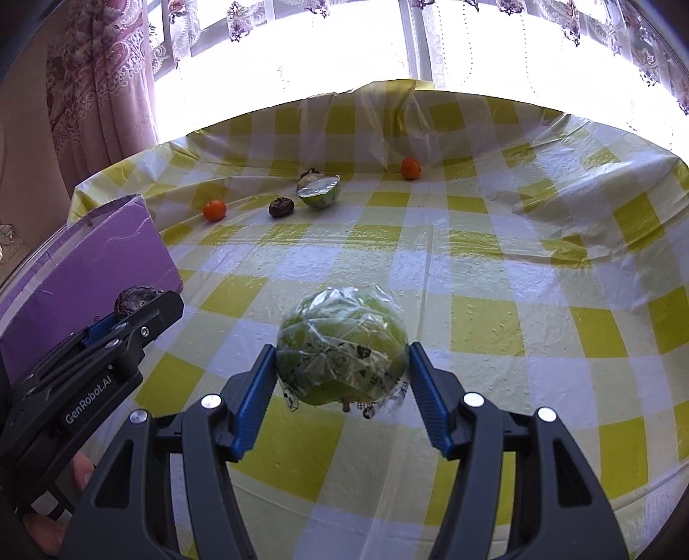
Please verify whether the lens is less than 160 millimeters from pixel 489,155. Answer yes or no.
No.
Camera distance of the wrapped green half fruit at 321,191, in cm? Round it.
34 centimeters.
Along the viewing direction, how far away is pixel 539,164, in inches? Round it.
12 inches.
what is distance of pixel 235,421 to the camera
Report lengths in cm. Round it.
7 centimeters.
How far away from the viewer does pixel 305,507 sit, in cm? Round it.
10 centimeters.
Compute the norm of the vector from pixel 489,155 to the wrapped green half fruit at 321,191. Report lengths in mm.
302 millimeters.
